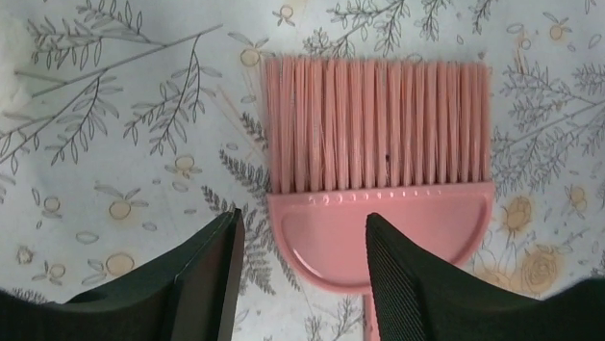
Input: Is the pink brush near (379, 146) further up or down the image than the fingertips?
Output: up
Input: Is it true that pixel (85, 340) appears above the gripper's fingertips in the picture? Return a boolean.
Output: false
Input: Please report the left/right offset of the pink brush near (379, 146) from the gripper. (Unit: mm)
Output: right: 37
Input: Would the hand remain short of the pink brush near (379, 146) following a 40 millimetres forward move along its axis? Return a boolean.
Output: true
